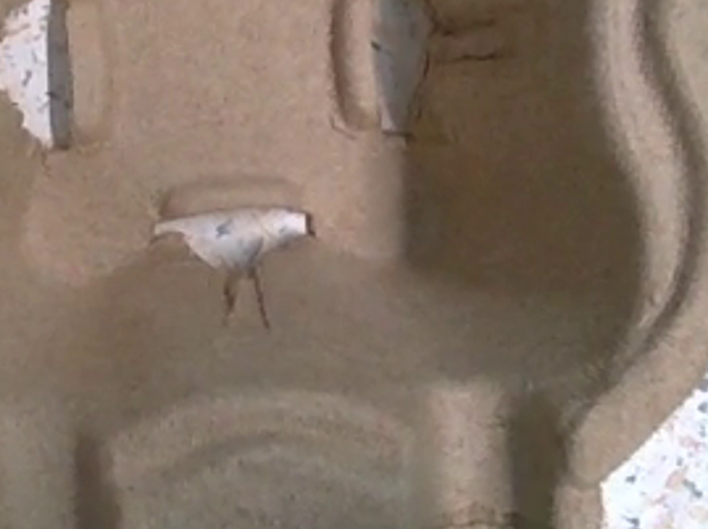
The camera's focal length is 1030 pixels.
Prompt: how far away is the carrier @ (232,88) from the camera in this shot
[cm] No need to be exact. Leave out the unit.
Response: 14

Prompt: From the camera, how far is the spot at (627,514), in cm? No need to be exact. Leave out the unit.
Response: 16

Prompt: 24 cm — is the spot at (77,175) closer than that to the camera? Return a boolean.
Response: true

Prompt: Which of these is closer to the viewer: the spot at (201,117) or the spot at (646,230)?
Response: spot at (646,230)

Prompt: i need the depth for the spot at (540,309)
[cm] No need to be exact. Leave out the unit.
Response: 12

